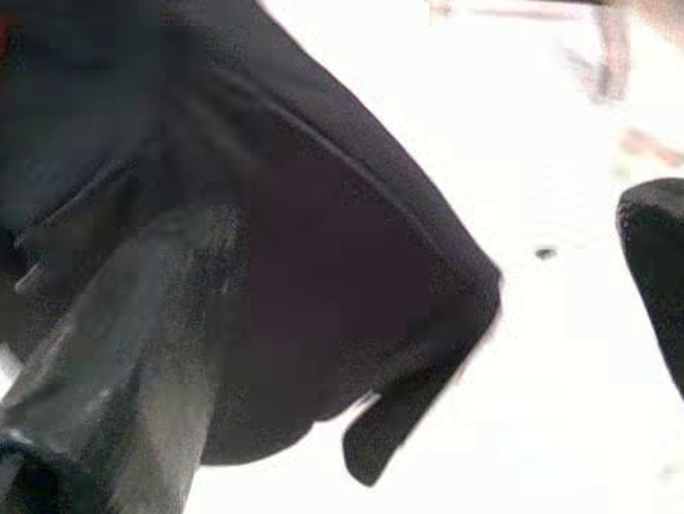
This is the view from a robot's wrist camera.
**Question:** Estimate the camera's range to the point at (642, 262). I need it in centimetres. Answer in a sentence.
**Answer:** It's roughly 8.8 cm from the lens.

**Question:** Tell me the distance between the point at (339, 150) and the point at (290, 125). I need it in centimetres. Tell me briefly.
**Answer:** Just about 1.3 cm.

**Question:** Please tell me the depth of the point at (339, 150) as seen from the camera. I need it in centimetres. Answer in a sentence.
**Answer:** It's roughly 12.7 cm from the lens.

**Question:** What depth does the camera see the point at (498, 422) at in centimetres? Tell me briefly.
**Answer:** Maybe 90.9 cm.

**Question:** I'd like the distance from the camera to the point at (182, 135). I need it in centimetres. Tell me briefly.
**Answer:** 12.2 cm, roughly.

